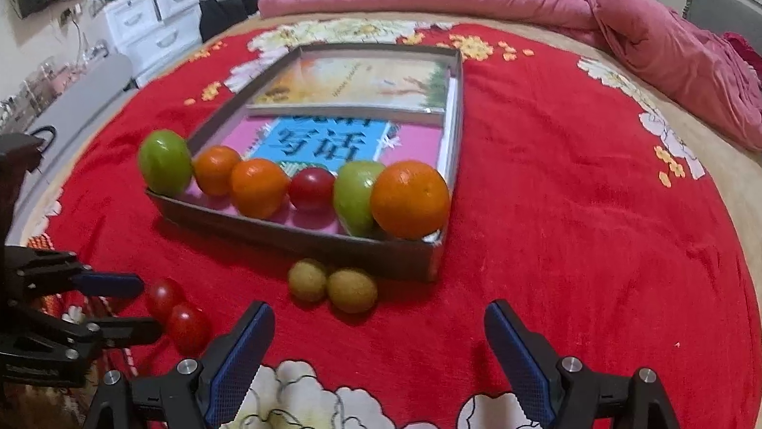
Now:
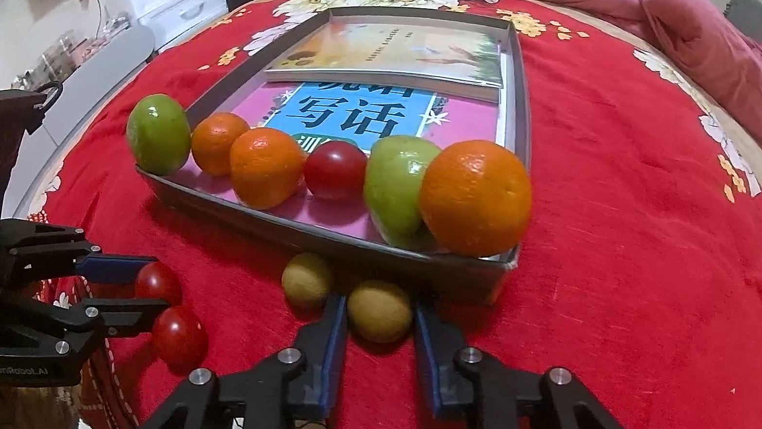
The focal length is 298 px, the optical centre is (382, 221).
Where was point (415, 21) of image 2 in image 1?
[375, 54]
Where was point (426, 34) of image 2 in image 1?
[384, 66]
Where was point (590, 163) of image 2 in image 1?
[520, 168]
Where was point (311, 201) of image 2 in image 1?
[294, 212]
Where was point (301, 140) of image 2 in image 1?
[283, 166]
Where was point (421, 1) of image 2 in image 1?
[381, 32]
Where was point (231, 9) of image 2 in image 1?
[205, 38]
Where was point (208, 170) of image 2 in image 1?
[208, 192]
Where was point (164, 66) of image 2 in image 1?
[152, 98]
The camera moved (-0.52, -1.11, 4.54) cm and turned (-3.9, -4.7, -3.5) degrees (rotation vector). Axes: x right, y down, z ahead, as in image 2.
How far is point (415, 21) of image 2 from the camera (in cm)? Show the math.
Same point in image 1: (375, 54)
Lens distortion: too large to triangulate
Depth ≈ 28.1 cm
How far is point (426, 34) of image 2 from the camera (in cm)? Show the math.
Same point in image 1: (384, 66)
Lens distortion: too large to triangulate
Depth ≈ 26.5 cm
